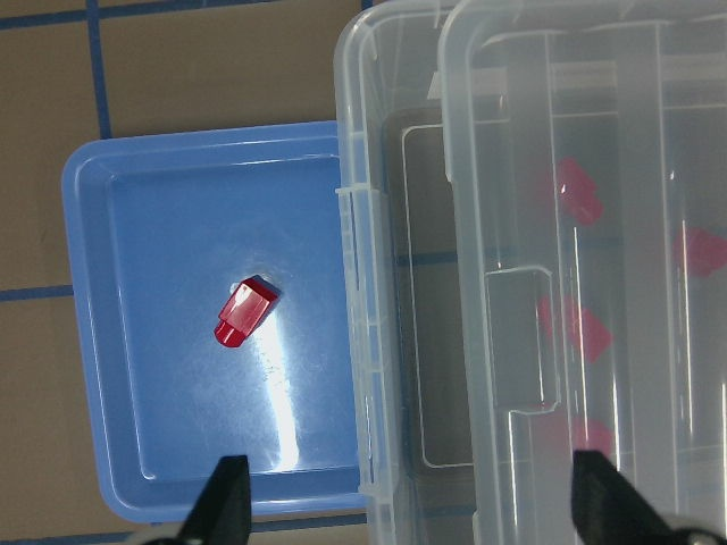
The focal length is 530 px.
[request] Distance, pixel (64, 170) to pixel (184, 340)?
A. 252 millimeters
B. 174 millimeters
[reply] B. 174 millimeters
[request] I'd like the distance from the camera to pixel (184, 340).
A. 1666 millimeters
B. 477 millimeters
C. 891 millimeters
D. 3114 millimeters
[reply] B. 477 millimeters
[request] How far away from the viewer does pixel (424, 118) sit?
A. 454 millimeters
B. 221 millimeters
C. 107 millimeters
[reply] A. 454 millimeters
[request] Which lies at a shorter distance from the camera: pixel (203, 501) or pixel (189, 467)?
A. pixel (203, 501)
B. pixel (189, 467)
[reply] A. pixel (203, 501)
[request] So how far away from us is pixel (64, 170) in this picture?
A. 437 millimeters
B. 225 millimeters
C. 847 millimeters
[reply] A. 437 millimeters
[request] What's the depth to pixel (47, 453)?
A. 488 millimeters
B. 895 millimeters
[reply] A. 488 millimeters
[request] How far is pixel (203, 501) from pixel (47, 453)?
A. 466 millimeters
B. 763 millimeters
[reply] A. 466 millimeters
[request] the depth at pixel (15, 189)?
A. 1947 millimeters
B. 954 millimeters
C. 468 millimeters
[reply] C. 468 millimeters
